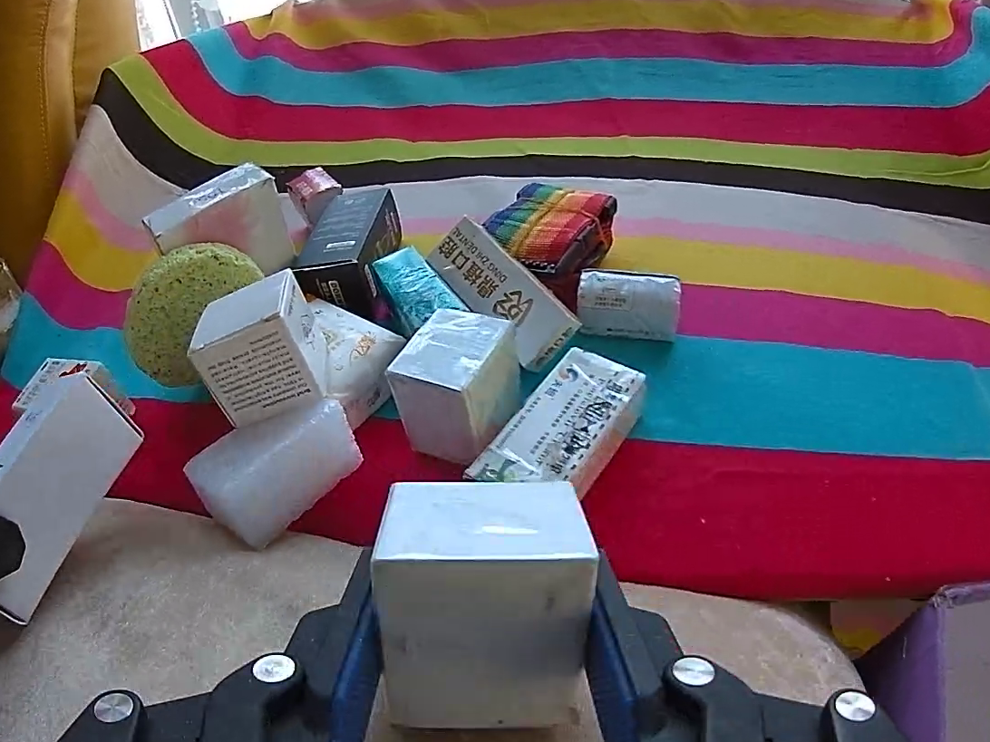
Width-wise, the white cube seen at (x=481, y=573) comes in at 39 millimetres.
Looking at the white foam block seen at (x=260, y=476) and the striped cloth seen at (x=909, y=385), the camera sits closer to the white foam block.
